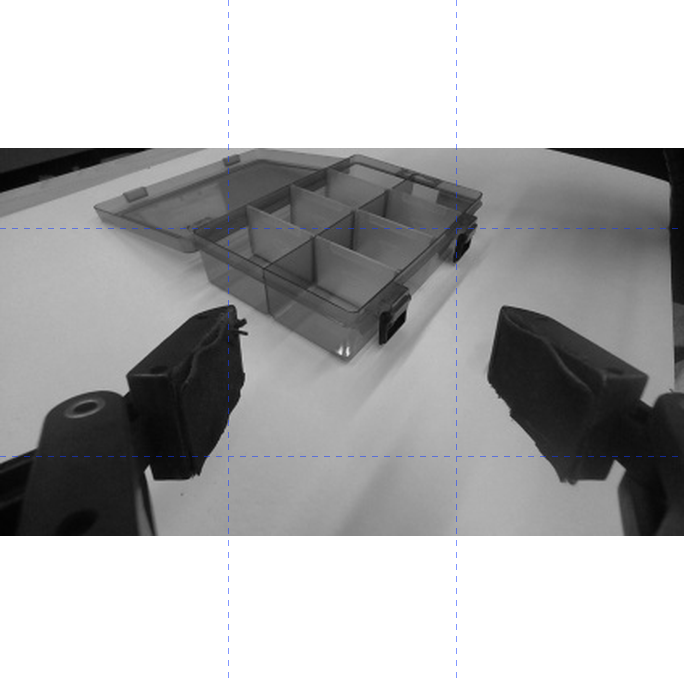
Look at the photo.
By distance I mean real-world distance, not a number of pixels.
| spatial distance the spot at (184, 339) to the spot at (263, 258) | 20.7 cm |
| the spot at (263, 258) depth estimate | 27.6 cm |
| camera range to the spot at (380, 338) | 21.5 cm |
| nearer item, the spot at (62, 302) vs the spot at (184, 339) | the spot at (184, 339) |
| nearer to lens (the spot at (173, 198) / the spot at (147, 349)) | the spot at (147, 349) |
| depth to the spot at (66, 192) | 36.8 cm |
